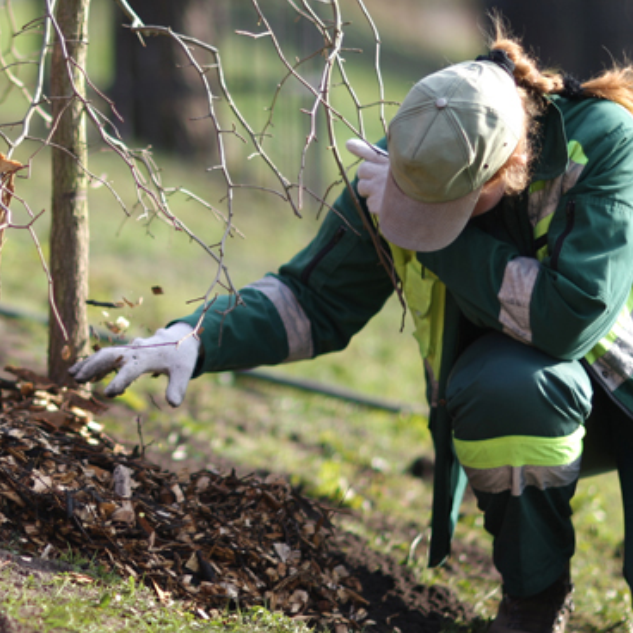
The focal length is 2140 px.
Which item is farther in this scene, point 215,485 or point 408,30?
point 408,30

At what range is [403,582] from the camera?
20.7 feet

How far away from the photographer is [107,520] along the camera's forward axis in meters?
5.46

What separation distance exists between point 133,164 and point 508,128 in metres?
0.95

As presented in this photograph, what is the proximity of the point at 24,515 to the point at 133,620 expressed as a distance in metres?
0.73

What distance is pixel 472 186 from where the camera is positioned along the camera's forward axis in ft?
16.7

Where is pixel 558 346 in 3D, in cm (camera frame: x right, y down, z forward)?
(59, 7, 522)

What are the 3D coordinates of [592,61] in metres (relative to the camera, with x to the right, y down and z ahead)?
(2.81, -2.60, 21.85)

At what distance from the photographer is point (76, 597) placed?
4.76 m

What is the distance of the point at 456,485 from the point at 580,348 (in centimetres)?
90

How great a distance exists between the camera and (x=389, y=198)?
5.35m

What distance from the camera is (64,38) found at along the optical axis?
5583 millimetres

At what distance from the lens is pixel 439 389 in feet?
19.1

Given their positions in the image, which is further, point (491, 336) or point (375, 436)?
point (375, 436)

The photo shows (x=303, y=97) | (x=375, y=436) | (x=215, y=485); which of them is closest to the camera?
(x=215, y=485)

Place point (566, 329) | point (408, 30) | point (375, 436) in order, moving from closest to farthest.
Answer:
1. point (566, 329)
2. point (375, 436)
3. point (408, 30)

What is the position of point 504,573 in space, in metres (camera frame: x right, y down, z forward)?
(0.49, 0.67, 5.62)

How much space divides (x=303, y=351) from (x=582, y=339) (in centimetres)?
119

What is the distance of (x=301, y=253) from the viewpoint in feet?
20.8

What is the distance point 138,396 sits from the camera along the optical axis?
847 cm

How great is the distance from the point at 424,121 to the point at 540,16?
634 inches

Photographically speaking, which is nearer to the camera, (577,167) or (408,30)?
(577,167)

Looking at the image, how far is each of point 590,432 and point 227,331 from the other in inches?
41.5
